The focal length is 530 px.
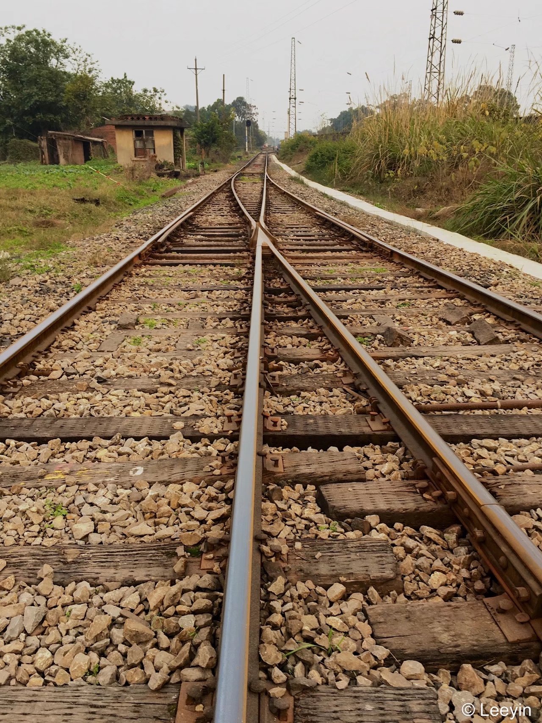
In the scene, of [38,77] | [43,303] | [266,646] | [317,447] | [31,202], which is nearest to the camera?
[266,646]

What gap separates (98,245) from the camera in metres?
7.81

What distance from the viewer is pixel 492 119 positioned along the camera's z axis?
33.5 feet

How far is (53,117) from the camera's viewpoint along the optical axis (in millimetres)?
49188

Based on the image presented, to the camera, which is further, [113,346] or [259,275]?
[259,275]

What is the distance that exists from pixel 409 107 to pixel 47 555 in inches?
526

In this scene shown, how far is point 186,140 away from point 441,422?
4732cm

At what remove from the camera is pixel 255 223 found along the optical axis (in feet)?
26.8

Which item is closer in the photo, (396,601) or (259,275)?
(396,601)

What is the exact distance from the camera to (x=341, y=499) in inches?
79.7

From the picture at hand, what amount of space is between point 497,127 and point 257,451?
9.60 metres

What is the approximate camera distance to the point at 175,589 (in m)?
1.60

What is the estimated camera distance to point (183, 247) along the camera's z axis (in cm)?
721

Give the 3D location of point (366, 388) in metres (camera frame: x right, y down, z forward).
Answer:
(0.51, 0.15, 2.88)

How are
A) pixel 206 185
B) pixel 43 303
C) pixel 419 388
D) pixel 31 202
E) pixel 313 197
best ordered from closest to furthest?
pixel 419 388 < pixel 43 303 < pixel 31 202 < pixel 313 197 < pixel 206 185

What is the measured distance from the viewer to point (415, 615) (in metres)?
1.53

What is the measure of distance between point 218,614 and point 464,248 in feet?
22.0

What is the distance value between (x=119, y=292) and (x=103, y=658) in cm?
411

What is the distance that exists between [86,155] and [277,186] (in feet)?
81.9

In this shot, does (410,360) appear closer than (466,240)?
Yes

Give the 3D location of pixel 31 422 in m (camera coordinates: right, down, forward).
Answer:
(-1.19, 0.30, 2.65)

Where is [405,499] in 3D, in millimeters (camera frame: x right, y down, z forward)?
(509, 519, 2018)

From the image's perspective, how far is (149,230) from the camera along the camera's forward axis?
898 cm
